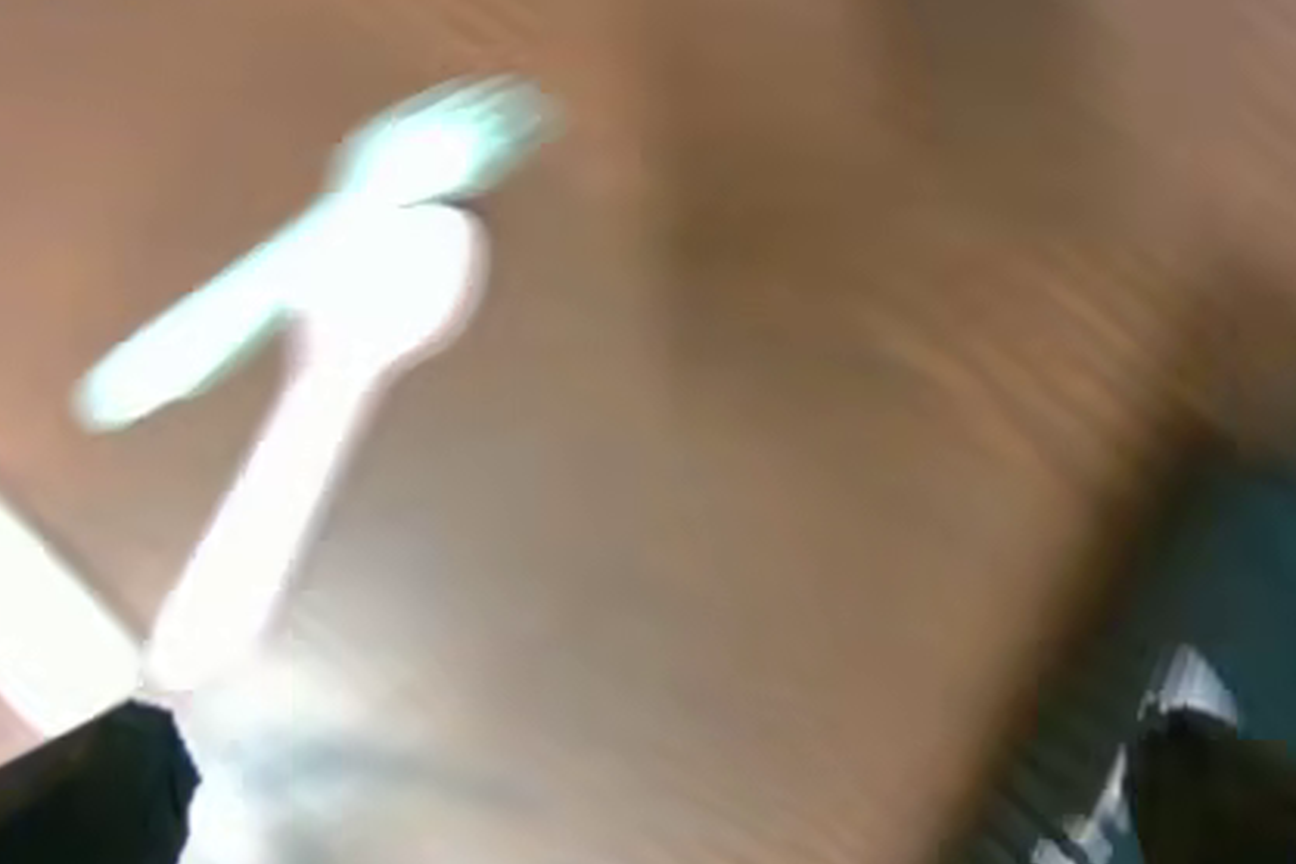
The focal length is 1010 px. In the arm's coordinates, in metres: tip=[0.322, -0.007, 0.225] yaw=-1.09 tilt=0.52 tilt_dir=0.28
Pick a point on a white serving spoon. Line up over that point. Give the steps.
White serving spoon: pixel (386, 275)
Where the gripper would land: (561, 546)
Error right in the picture ≈ -0.058 m
Error up in the picture ≈ 0.088 m
Picture right, in the arm's axes = (cos(yaw), sin(yaw)) = (cos(-1.09), sin(-1.09)) = (0.462, -0.887)
Picture up, in the arm's axes = (-sin(yaw), cos(yaw)) = (0.887, 0.462)
Move = error right × picture right + error up × picture up = -0.058 × (0.462, -0.887) + 0.088 × (0.887, 0.462) = (0.051, 0.092) m
Goal = tip + move = (0.322, -0.007) + (0.051, 0.092) = (0.373, 0.085) m
Distance to move = √(0.051² + 0.092²) = 0.105 m
Already lined up (within 0.02 m)? 0.105 ≥ 0.02, so no
